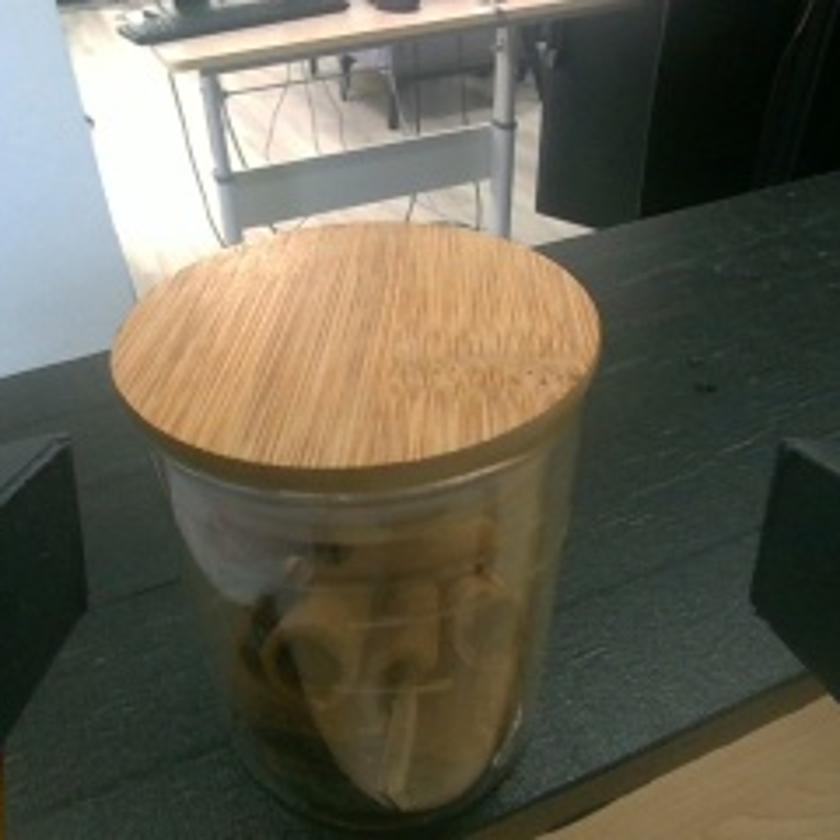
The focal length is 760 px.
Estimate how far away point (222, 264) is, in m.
0.123
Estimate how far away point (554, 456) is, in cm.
9.5
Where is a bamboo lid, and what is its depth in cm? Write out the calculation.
Position in the image: (351, 358)
Edge pixels: (113, 357), (596, 357)
Span in pixels = 596 − 113 = 483 px
Physical span ≈ 6.3 cm
Depth = focal length × physical span ÷ span in pixels = 760 × 6.3 ÷ 483 = 9.9 cm
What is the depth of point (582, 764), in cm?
14.0
